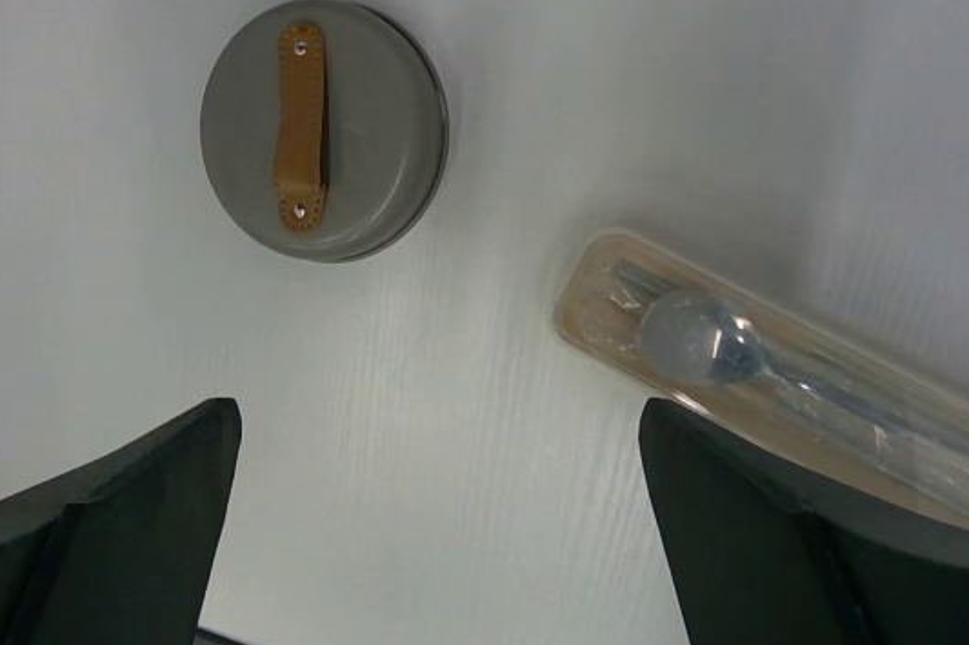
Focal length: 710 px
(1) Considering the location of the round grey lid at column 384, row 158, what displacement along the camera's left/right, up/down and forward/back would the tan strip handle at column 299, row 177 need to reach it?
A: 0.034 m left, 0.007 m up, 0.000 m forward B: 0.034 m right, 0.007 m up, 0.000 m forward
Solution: B
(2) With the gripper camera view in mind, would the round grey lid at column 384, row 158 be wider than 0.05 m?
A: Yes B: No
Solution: A
